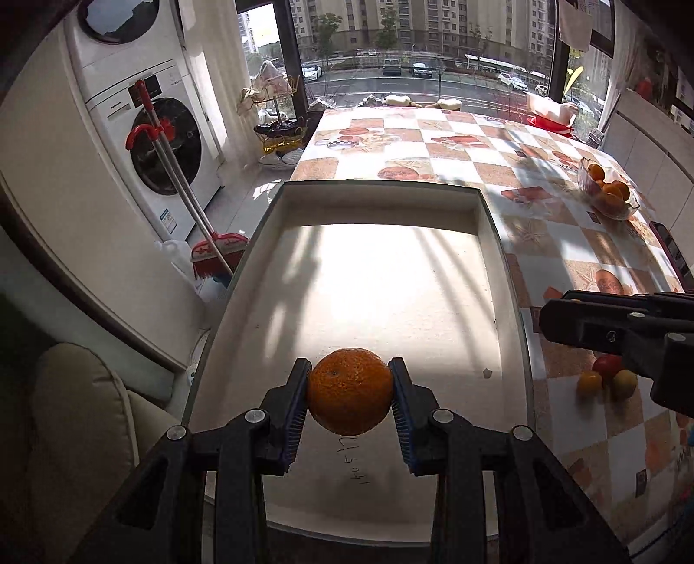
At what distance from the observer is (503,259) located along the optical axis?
184mm

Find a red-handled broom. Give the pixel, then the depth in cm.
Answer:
(182, 191), 56.0 cm

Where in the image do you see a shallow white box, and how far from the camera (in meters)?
(382,278), 0.221 meters

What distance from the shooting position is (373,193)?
260mm

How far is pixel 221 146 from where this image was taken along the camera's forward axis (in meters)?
1.505

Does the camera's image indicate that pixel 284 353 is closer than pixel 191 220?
Yes

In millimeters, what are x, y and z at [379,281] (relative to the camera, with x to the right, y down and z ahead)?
(24, -13, 220)

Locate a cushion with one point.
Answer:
(83,434)

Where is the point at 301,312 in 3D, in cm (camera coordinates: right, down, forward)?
(-3.8, 1.2, 20.9)

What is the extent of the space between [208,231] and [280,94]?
98.6 cm

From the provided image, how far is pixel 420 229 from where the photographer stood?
0.822ft

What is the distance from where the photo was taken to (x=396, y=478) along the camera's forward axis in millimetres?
134

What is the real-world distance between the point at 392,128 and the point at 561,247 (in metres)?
0.353

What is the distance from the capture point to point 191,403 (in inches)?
5.54

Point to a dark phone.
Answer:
(672,254)

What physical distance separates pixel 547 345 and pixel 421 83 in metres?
3.956

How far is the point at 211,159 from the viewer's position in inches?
49.24

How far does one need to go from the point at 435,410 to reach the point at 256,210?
1.337m

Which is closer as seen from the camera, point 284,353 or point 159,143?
point 284,353

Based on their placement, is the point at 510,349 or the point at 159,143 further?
the point at 159,143

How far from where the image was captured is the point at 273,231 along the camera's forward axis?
248mm
